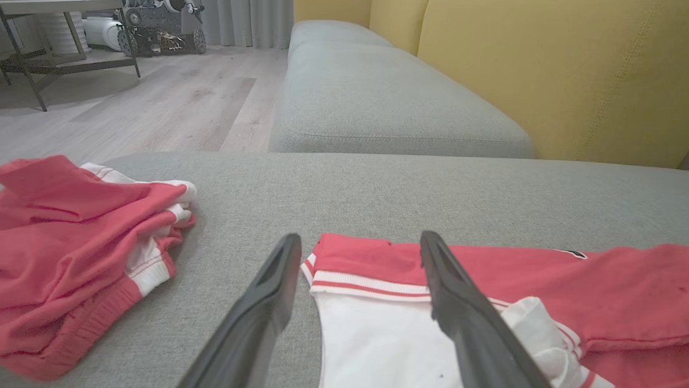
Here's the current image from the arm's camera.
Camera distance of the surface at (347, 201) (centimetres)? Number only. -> 30.2
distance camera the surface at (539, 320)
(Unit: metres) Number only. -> 0.141
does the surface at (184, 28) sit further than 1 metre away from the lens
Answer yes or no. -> yes
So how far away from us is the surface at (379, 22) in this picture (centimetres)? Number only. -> 218.7
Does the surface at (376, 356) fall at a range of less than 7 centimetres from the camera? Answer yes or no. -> no
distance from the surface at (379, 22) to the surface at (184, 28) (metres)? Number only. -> 1.807
